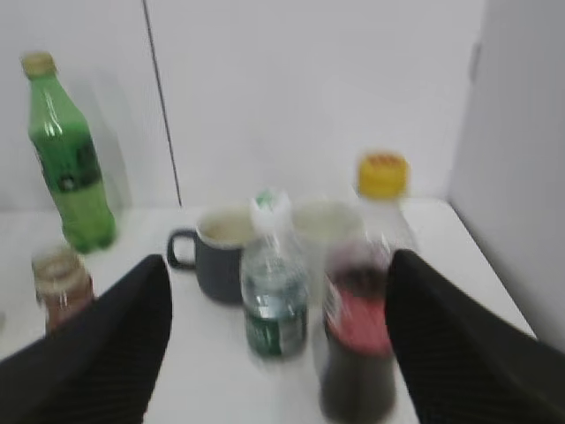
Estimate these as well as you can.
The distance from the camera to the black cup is 442 millimetres.
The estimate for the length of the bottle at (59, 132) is 244 millimetres.
